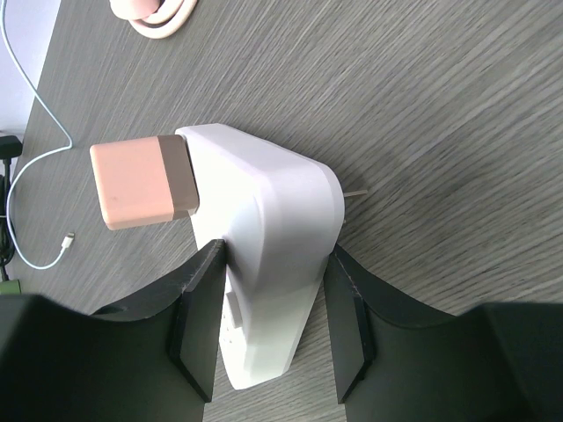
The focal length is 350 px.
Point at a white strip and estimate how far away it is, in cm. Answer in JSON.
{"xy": [264, 220], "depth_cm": 10.8}
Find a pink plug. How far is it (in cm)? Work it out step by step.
Location: (141, 183)
Edges: (96, 188), (193, 172)
Span in the image = sqrt((193 - 96)^2 + (188 - 172)^2) = 98 px
Physical span: about 4.5 cm
Depth = focal length * physical span / span in the image = 350 * 4.5 / 98 = 16.1 cm
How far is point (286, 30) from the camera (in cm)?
18.9
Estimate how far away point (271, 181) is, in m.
0.111
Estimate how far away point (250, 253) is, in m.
0.121
